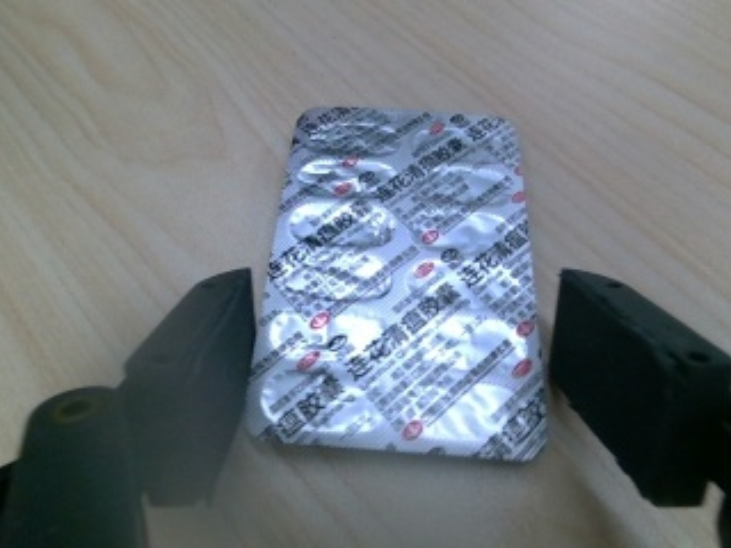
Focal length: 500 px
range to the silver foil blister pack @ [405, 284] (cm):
10.0
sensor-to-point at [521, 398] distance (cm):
8.9
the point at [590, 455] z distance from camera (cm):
9.8
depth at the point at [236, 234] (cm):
12.2
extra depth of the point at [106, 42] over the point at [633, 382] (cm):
8.4
